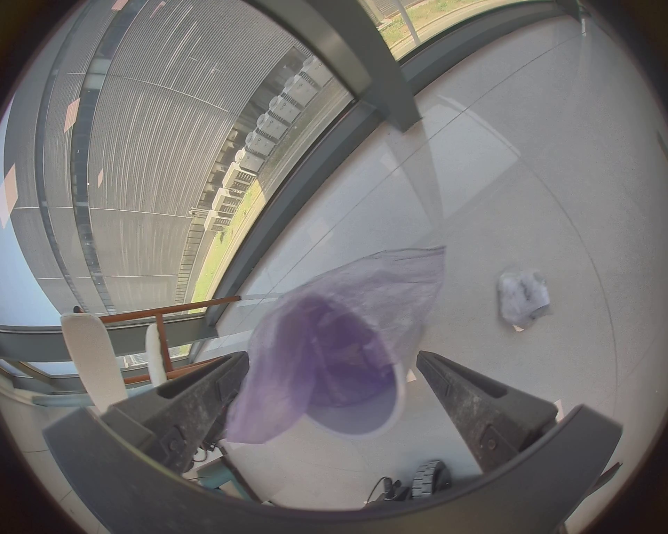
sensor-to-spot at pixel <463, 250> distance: 12 inches
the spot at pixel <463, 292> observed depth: 12 inches
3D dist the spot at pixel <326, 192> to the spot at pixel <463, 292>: 17 inches
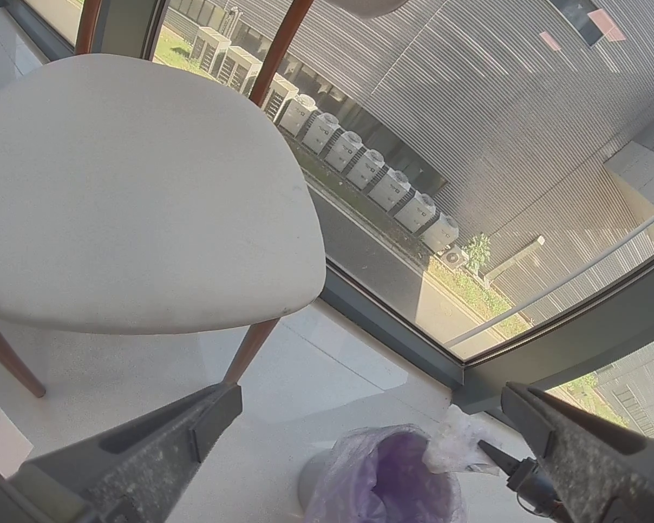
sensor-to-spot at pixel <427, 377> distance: 33 inches
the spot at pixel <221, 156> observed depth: 11 inches
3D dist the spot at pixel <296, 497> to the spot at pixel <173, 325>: 21 inches
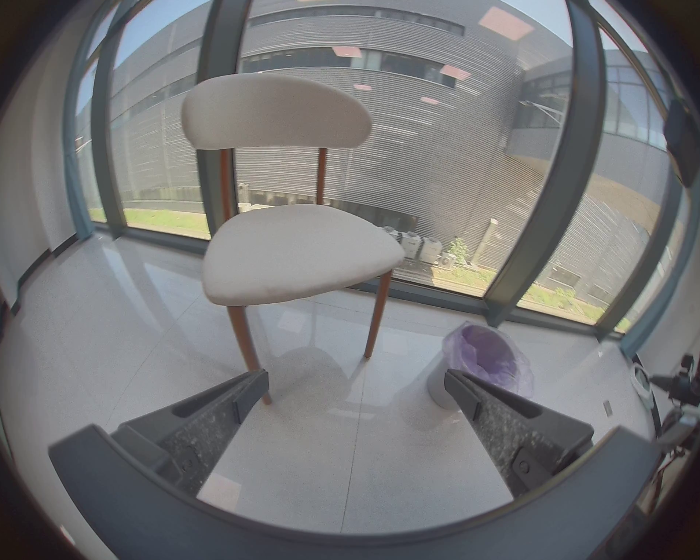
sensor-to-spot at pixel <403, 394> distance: 22 inches
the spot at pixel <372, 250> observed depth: 14 inches
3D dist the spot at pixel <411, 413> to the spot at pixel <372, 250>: 21 inches
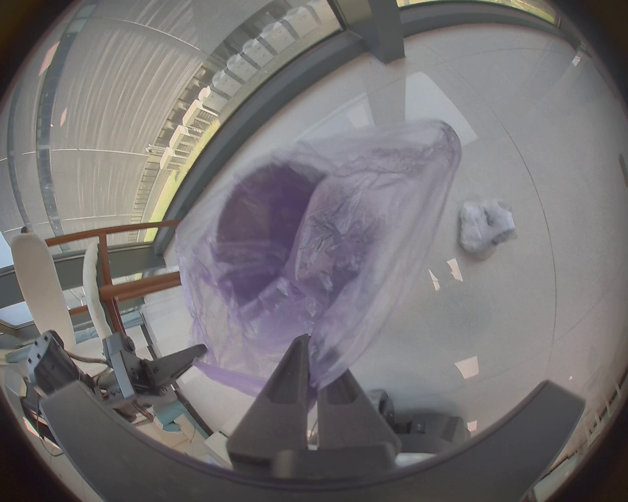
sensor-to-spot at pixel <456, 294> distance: 11 inches
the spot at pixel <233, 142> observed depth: 18 inches
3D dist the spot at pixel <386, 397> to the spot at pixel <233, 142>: 35 inches
